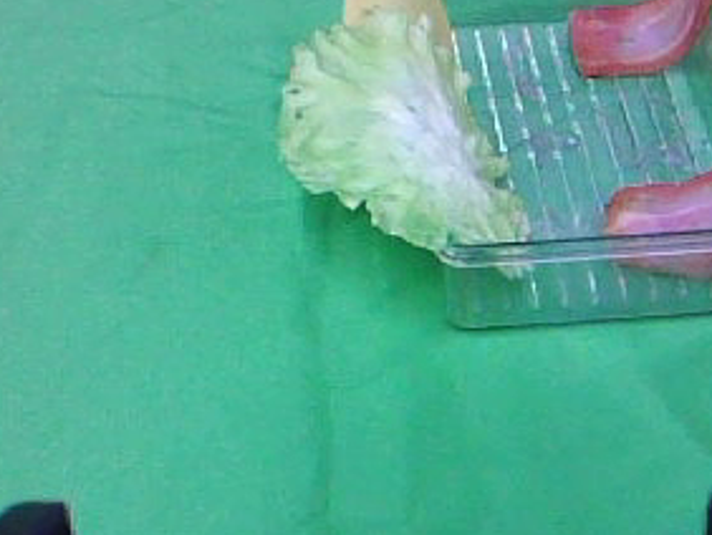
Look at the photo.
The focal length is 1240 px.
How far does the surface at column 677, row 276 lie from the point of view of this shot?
About 44.5 centimeters from the camera.
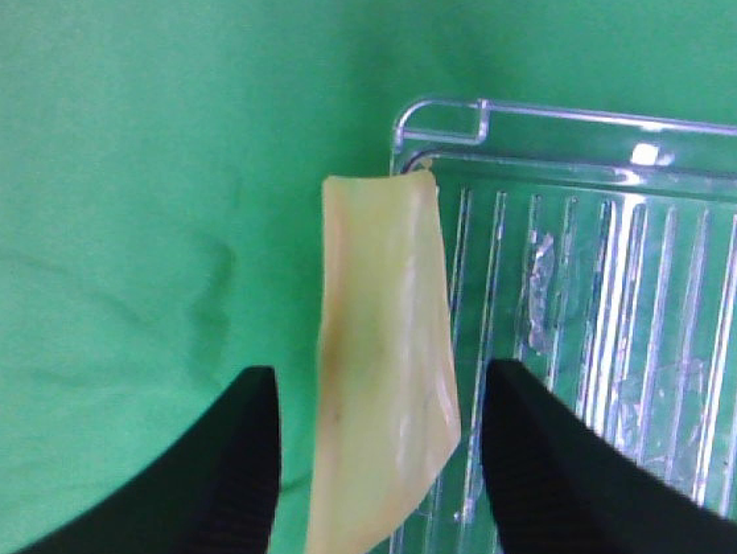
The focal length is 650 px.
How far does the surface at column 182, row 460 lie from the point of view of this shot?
About 8.7 centimeters from the camera.
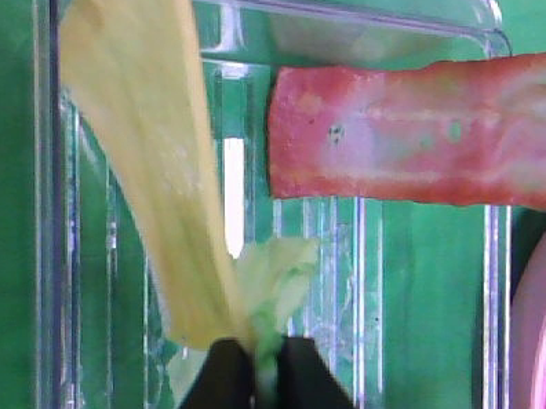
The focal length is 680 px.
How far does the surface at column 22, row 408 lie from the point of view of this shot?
About 18.2 centimeters from the camera.
